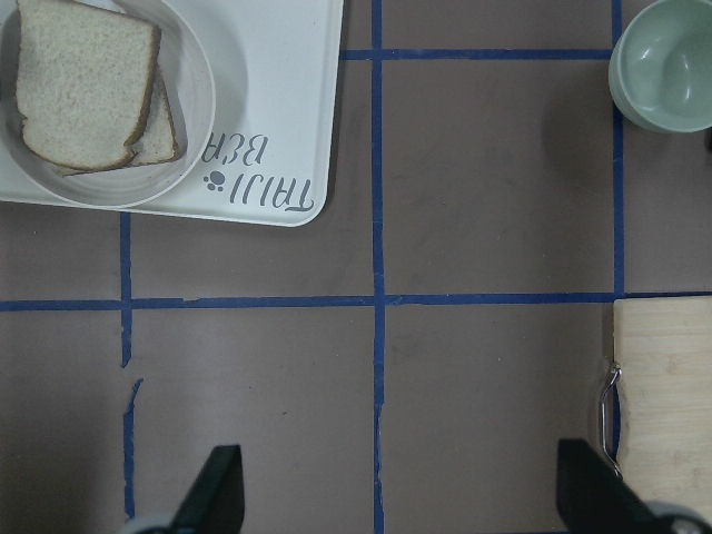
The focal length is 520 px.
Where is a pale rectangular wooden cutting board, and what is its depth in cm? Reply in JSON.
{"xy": [663, 334], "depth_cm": 49.4}
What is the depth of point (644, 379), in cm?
49.4
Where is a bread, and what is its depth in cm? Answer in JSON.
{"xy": [87, 58], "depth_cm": 44.5}
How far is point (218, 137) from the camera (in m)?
0.49
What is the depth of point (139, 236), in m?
0.50
